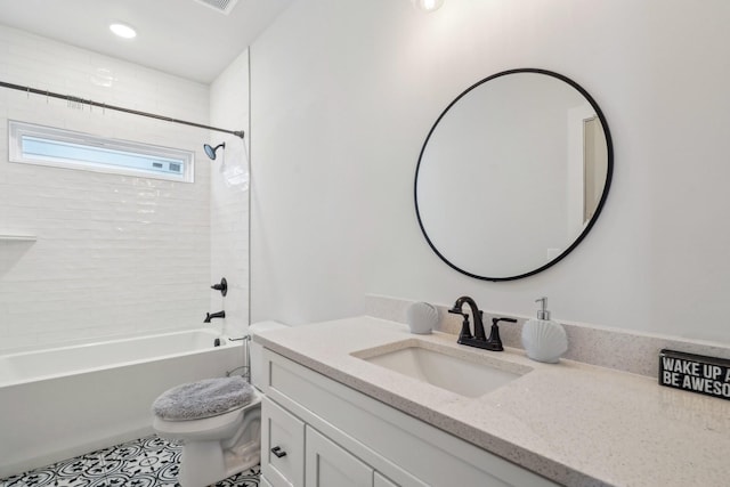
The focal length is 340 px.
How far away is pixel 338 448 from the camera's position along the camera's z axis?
0.91 metres

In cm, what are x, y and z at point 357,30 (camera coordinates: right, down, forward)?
(-4, -109, 175)

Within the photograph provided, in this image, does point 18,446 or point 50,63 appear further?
point 50,63

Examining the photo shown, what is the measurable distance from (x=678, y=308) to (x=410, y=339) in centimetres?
74

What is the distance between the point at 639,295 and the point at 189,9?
2.93 metres

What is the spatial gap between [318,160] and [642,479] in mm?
1855

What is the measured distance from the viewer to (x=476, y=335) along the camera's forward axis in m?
1.14

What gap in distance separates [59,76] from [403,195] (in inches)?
119

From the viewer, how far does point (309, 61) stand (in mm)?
2094

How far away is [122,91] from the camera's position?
295cm

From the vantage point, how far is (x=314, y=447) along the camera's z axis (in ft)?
3.28

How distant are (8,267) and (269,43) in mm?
2493

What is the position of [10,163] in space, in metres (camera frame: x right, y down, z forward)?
(-2.59, -0.58, 2.50)

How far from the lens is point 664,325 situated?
0.85 metres

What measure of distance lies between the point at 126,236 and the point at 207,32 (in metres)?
1.80

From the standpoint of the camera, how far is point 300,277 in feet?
7.06

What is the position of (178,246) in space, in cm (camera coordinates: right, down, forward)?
(-176, 3, 323)

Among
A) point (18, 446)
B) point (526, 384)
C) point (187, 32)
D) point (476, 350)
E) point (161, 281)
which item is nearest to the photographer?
point (526, 384)

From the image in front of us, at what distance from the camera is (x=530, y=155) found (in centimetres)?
111

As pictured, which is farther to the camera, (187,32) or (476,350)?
(187,32)

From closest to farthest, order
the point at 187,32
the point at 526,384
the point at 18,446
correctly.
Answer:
the point at 526,384 → the point at 18,446 → the point at 187,32

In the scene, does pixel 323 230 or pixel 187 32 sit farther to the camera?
pixel 187 32

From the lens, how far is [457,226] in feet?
4.26
